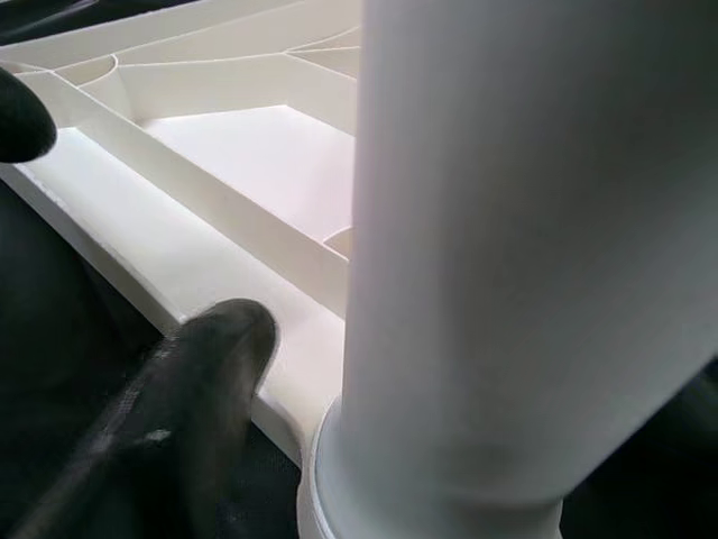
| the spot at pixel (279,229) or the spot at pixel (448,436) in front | The spot at pixel (448,436) |
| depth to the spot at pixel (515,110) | 5 cm |
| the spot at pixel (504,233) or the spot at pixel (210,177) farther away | The spot at pixel (210,177) |
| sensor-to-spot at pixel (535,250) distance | 6 cm |
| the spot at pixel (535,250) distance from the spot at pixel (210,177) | 13 cm |
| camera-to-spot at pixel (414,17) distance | 5 cm |
